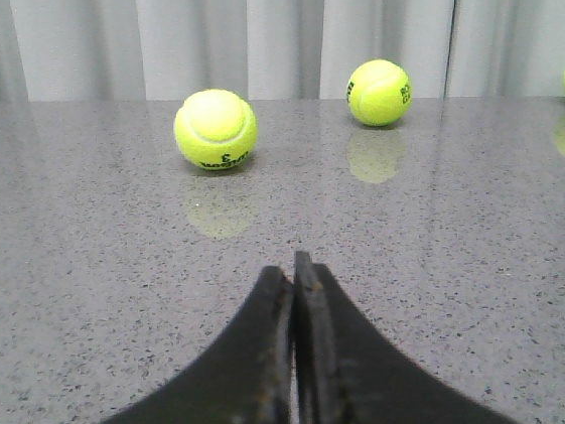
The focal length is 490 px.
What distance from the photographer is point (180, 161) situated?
0.454 meters

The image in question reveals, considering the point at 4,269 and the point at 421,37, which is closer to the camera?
the point at 4,269

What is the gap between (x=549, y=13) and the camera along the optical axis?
60.3cm

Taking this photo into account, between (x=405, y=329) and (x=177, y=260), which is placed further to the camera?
(x=177, y=260)

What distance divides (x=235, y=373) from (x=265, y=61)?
0.596 meters

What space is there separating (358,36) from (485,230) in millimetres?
377

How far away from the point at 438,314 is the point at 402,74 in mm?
320

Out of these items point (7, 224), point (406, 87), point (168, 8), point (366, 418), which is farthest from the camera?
point (168, 8)

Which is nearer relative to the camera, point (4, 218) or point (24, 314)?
point (24, 314)

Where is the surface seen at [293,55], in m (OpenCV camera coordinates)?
(0.014, -0.201, 0.627)

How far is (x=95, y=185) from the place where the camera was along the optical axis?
1.351ft

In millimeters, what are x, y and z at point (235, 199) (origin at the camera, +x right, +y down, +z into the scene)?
(-36, -9, 375)

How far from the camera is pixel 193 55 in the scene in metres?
0.635

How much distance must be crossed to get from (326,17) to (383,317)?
459mm

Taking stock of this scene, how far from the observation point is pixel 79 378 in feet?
0.724

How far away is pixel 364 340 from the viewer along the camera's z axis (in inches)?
3.31

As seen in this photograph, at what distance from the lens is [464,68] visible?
622mm

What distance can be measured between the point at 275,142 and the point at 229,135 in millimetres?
106

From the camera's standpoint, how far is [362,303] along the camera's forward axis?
25.7 cm

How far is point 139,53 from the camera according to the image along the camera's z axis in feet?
2.082

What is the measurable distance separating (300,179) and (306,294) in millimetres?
303

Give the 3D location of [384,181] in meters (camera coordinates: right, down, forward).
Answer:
(0.082, -0.024, 0.394)

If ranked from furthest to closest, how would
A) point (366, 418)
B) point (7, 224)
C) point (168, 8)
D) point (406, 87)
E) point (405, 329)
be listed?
point (168, 8) > point (406, 87) > point (7, 224) > point (405, 329) > point (366, 418)
